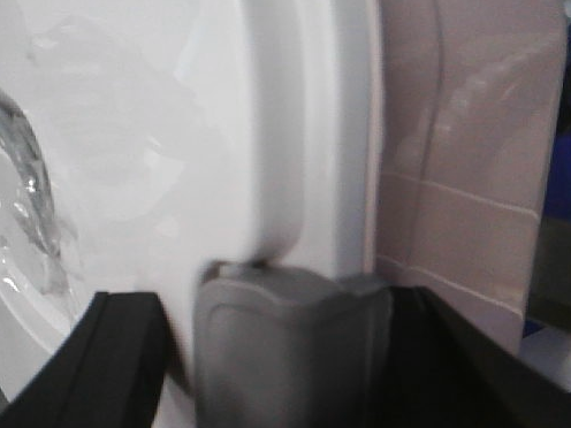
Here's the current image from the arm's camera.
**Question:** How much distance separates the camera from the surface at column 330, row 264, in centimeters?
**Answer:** 9.2

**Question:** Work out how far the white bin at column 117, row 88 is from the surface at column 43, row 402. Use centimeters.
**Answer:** 6.1

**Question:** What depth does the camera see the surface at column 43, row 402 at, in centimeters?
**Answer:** 7.9

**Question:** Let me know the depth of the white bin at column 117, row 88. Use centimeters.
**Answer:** 11.3

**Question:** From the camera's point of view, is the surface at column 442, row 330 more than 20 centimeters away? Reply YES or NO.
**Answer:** NO

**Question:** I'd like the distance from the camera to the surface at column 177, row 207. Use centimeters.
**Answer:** 10.9

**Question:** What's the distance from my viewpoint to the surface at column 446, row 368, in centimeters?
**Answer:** 9.3

